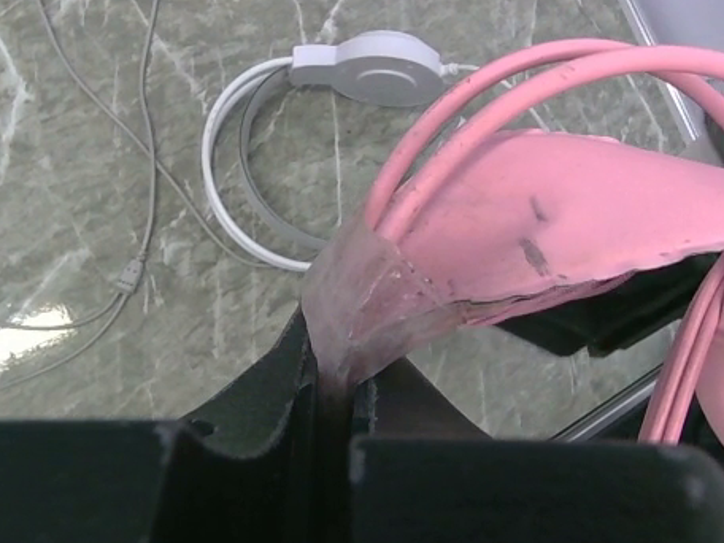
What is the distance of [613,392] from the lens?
2.014 ft

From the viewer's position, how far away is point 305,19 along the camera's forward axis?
56.3cm

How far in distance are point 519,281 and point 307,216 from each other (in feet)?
1.45

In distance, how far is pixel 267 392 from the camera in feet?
0.30

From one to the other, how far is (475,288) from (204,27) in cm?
50.1

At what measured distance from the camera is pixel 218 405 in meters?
0.09

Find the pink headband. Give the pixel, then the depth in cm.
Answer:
(569, 213), 10.8 cm

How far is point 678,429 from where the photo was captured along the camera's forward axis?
0.17m

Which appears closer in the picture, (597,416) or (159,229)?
(159,229)

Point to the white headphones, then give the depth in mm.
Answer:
(365, 64), 492 mm

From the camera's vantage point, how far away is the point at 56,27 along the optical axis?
48.7cm

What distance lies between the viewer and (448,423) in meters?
0.08

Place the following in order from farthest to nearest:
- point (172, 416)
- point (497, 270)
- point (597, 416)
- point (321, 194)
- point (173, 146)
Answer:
point (597, 416) > point (321, 194) > point (173, 146) > point (172, 416) > point (497, 270)

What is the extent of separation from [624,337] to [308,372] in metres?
0.27

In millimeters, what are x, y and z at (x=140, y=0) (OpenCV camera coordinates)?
(-186, -228, 513)

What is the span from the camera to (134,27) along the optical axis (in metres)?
0.51

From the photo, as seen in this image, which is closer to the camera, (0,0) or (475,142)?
(475,142)

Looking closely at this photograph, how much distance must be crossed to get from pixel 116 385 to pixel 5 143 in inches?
7.81

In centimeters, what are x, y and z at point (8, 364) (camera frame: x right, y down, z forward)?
(-24.8, 6.5, 44.2)
